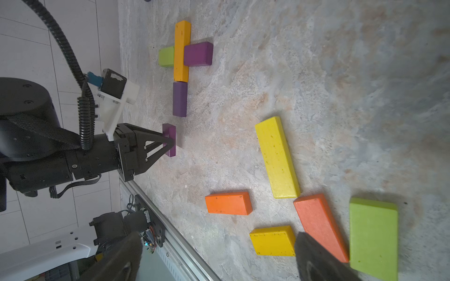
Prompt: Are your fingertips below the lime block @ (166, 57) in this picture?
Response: Yes.

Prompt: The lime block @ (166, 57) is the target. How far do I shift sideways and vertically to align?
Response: Move 11.0 centimeters left and 10.1 centimeters up.

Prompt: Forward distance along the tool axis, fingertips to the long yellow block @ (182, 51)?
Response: 27.0 centimeters along the approach axis.

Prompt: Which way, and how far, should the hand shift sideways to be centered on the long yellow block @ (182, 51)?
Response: 6.9 centimeters left to line up with the long yellow block @ (182, 51).

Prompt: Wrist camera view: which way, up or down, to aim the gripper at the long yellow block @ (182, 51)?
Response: Go up to aim at the long yellow block @ (182, 51).

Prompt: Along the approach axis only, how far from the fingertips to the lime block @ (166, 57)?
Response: About 30.7 centimeters, forward only.

